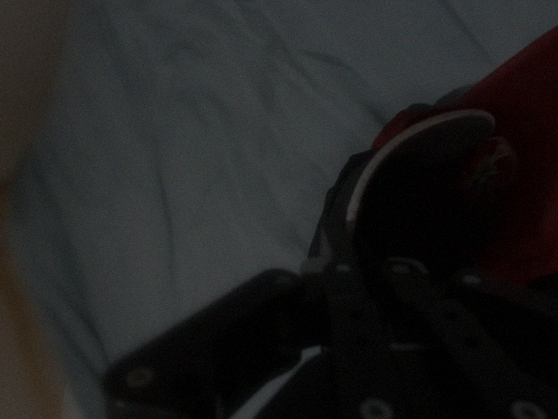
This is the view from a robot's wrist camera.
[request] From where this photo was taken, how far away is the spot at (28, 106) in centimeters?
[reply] 174.4 cm.
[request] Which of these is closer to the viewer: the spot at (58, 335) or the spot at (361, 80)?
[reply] The spot at (361, 80).
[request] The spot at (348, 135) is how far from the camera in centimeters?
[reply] 45.9 cm.
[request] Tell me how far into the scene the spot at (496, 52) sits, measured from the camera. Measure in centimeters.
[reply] 32.8 cm.
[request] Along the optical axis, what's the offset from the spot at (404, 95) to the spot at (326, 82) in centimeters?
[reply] 6.9 cm.
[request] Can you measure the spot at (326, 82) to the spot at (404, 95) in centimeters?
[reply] 9.9 cm.
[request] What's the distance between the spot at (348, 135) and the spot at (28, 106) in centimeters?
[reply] 172.5 cm.
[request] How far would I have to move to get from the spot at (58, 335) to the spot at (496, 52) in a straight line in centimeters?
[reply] 138.7 cm.
